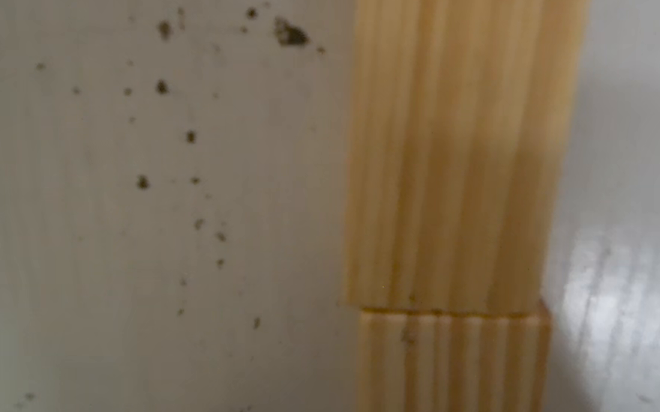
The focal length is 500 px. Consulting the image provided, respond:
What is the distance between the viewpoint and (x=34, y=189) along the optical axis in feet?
0.282

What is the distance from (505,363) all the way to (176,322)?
5.6 cm

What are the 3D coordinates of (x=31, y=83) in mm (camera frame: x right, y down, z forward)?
(-43, -17, 81)

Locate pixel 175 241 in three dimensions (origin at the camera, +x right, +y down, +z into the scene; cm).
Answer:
(-2.4, 0.5, 8.7)

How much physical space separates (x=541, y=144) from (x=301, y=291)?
46 millimetres

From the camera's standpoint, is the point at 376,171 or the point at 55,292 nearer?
the point at 376,171

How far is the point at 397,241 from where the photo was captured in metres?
0.070

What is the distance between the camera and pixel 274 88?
7.8 cm

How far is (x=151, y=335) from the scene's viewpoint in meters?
0.092

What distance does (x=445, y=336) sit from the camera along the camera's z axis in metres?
0.073

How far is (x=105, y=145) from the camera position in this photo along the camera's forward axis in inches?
3.26

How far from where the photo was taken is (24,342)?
0.311 feet

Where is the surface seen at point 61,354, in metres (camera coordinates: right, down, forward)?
(-0.046, 0.024, 0.095)

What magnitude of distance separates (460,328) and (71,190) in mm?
64

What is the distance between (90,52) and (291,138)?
31mm

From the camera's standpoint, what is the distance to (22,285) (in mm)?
91

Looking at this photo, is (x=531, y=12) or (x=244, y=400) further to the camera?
(x=244, y=400)

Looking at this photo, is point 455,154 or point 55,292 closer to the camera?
point 455,154

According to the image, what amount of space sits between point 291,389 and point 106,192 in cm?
4.4

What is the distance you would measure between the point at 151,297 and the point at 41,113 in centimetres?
3.2

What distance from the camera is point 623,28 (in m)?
0.070
